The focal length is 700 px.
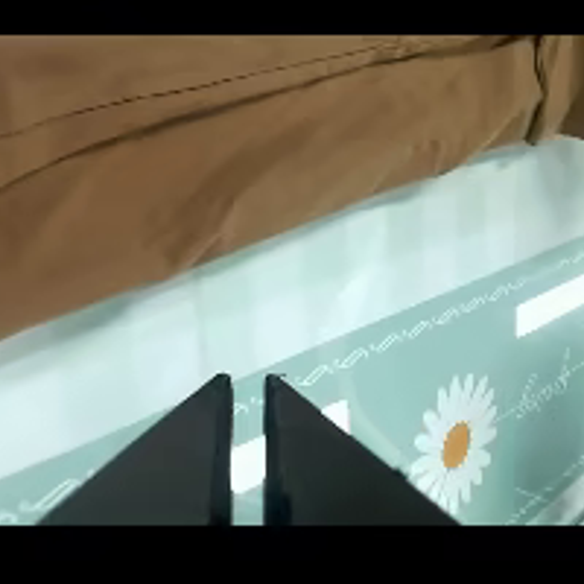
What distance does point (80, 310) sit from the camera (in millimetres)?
319

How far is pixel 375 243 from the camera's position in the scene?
17.90 inches

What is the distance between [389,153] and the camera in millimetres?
420

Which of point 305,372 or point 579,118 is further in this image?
point 579,118

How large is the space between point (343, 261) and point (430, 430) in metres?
0.18

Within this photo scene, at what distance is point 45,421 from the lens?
1.037ft

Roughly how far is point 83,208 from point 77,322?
0.05 m

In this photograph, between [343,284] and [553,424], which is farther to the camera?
[553,424]

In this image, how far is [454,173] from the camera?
50.0 centimetres

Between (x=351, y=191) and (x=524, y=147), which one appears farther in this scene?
(x=524, y=147)

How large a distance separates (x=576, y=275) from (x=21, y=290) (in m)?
0.53

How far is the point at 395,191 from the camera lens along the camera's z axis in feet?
1.51

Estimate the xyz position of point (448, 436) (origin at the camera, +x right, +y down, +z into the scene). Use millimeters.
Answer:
(122, 113, 555)

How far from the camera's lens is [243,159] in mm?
356

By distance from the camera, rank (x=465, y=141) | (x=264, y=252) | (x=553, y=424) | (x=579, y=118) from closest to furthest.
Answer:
1. (x=264, y=252)
2. (x=465, y=141)
3. (x=579, y=118)
4. (x=553, y=424)

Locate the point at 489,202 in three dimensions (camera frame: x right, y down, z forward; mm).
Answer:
(149, -67, 538)

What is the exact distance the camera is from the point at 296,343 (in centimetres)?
42.0

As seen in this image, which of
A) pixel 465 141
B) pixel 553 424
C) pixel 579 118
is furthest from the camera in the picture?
pixel 553 424

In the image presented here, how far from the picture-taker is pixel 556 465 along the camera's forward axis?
0.70m

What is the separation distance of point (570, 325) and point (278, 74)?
0.43m

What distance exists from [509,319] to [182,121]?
1.185 feet

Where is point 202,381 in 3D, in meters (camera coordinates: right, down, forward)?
(-0.048, 0.048, 0.376)

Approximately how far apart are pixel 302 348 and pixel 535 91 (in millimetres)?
269
